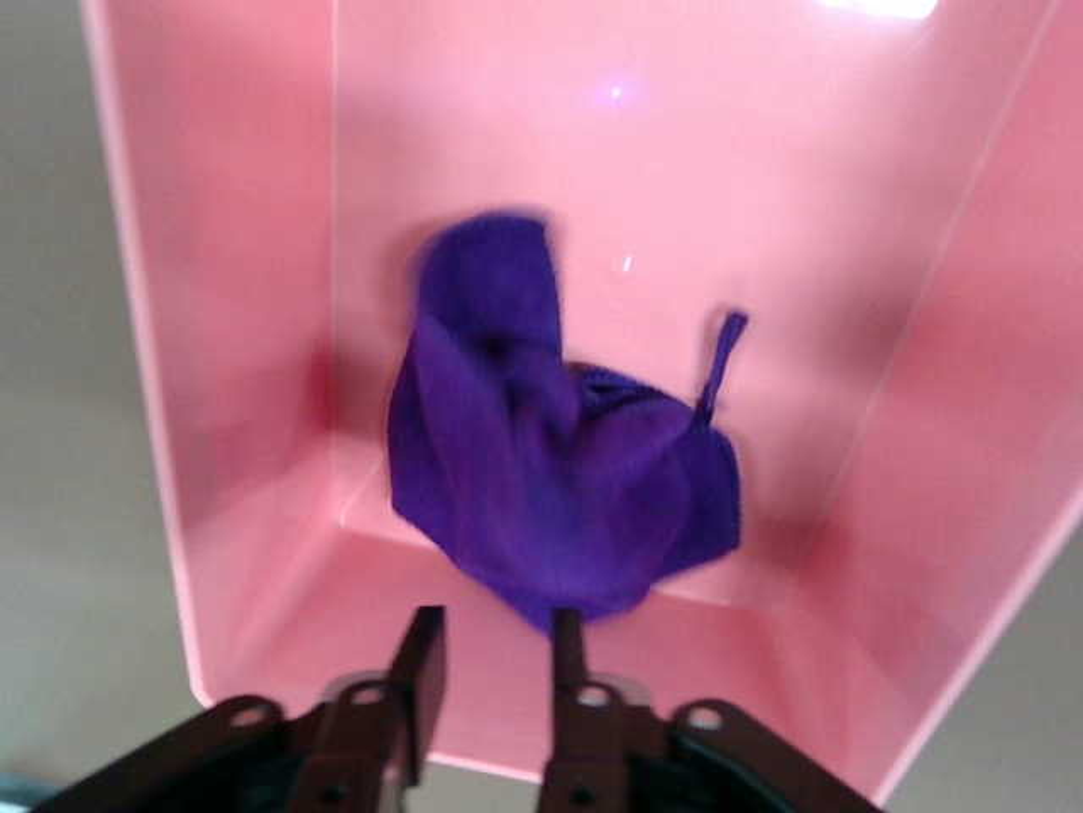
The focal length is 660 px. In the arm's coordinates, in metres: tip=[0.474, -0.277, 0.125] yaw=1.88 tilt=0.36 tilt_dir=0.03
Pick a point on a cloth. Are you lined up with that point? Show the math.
Cloth: pixel (572, 486)
Spot straight below the gripper: (529, 511)
Offset right in the picture ≈ 0.014 m
Offset up in the picture ≈ 0.006 m
Picture right, in the arm's axes = (cos(yaw), sin(yaw)) = (cos(1.88), sin(1.88)) = (-0.304, 0.953)
Picture up, in the arm's axes = (-sin(yaw), cos(yaw)) = (-0.953, -0.304)
Move = offset right * picture right + offset up * picture up = 0.014 * (-0.304, 0.953) + 0.006 * (-0.953, -0.304) = (-0.010, 0.012) m
New position = tip + move = (0.474, -0.277) + (-0.010, 0.012) = (0.464, -0.265) m
Distance to move = sqrt((-0.010)^2 + 0.012^2) = 0.016 m
Lined up (within 0.02 m)? 0.016 < 0.02, so yes
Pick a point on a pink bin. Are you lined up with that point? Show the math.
Pink bin: pixel (855, 173)
Spot straight below the gripper: (529, 511)
Offset right in the picture ≈ 0.107 m
Offset up in the picture ≈ 0.098 m
Picture right, in the arm's axes = (cos(yaw), sin(yaw)) = (cos(1.88), sin(1.88)) = (-0.304, 0.953)
Picture up, in the arm's axes = (-sin(yaw), cos(yaw)) = (-0.953, -0.304)
Move = offset right * picture right + offset up * picture up = 0.107 * (-0.304, 0.953) + 0.098 * (-0.953, -0.304) = (-0.126, 0.072) m
New position = tip + move = (0.474, -0.277) + (-0.126, 0.072) = (0.348, -0.205) m
Distance to move = sqrt((-0.126)^2 + 0.072^2) = 0.145 m
Lined up (within 0.02 m)? 0.145 >= 0.02, so no
